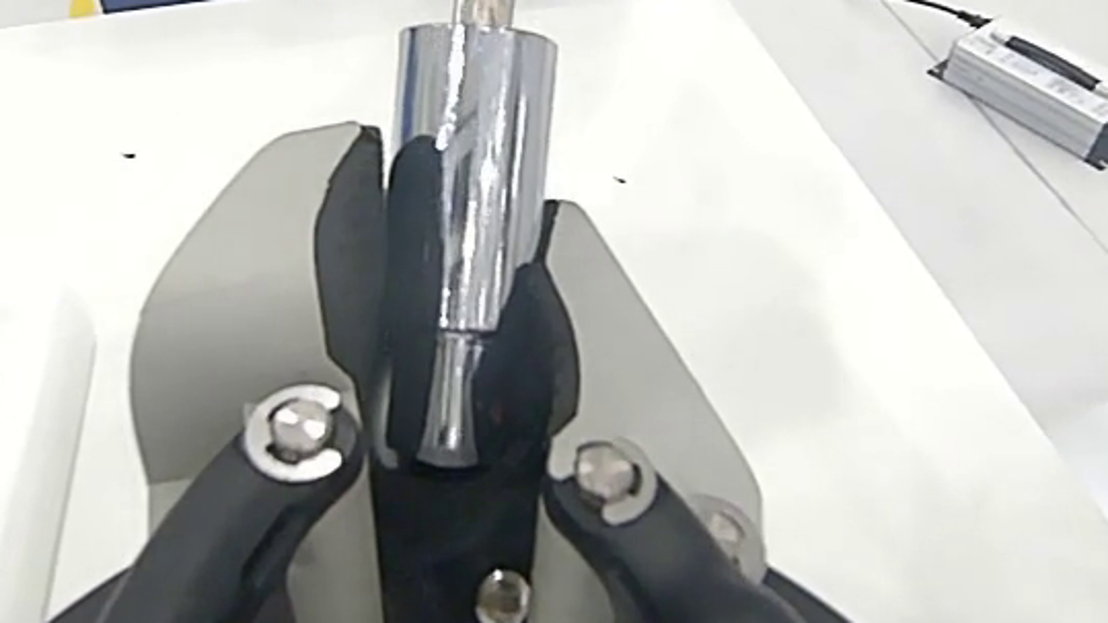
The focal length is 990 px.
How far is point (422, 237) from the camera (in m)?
0.11
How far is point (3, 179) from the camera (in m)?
0.51
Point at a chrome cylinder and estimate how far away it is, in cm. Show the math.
Position in the image: (473, 89)
Opposite edges: (453, 466), (479, 25)
Apparent size = √((479 − 453)² + (466 − 25)²) = 442 px
Physical size ≈ 4.9 cm
Depth = focal length × physical size / apparent size = 990 × 4.9 / 442 = 11.0 cm
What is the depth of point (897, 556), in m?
0.35
